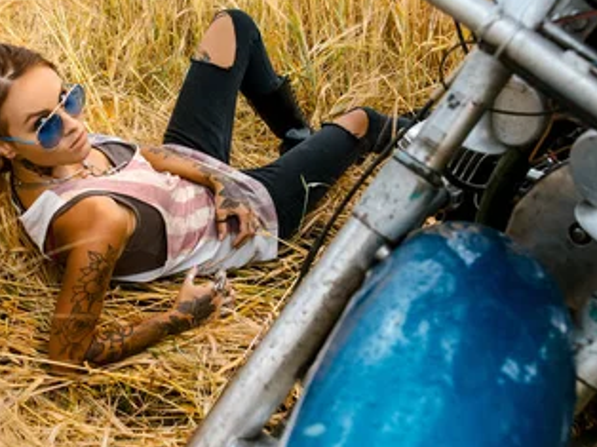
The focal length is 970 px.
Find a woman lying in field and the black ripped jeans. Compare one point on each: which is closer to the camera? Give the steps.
Woman lying in field: pixel (145, 185), depth: about 178.3 cm
Black ripped jeans: pixel (219, 116), depth: about 207.0 cm
Depths: 178.3 < 207.0
Answer: woman lying in field
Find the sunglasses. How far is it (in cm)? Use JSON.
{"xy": [54, 118], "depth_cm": 165.3}
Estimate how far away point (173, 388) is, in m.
1.626
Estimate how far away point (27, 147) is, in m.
1.663
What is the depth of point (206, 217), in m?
1.875
